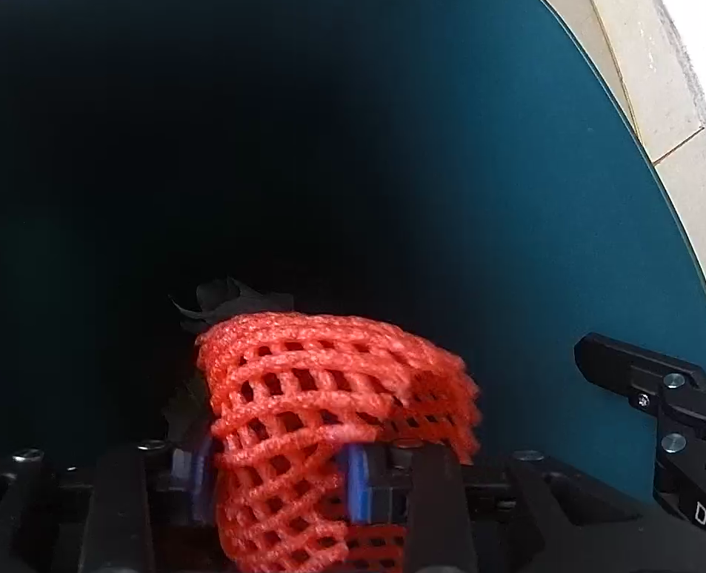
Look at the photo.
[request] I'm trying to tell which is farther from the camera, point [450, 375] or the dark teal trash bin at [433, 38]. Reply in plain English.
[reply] In terms of distance to the camera, between point [450, 375] and the dark teal trash bin at [433, 38] the larger belongs to the dark teal trash bin at [433, 38].
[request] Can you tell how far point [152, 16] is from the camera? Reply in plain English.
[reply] The picture puts point [152, 16] at a depth of 17.2 centimetres.
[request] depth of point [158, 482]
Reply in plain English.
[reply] From the lens, point [158, 482] is about 9.3 centimetres away.
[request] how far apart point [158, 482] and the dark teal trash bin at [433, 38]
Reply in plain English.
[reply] The distance separating point [158, 482] and the dark teal trash bin at [433, 38] is roughly 18.8 centimetres.
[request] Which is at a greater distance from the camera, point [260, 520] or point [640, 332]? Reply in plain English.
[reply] Ranking point [260, 520] and point [640, 332] by depth, the farther comes out as point [640, 332].
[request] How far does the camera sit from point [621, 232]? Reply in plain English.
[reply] Along the camera's viewing axis, point [621, 232] is 18.1 centimetres out.
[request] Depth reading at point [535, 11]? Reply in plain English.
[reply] By my estimate, point [535, 11] is 17.4 centimetres from the camera.
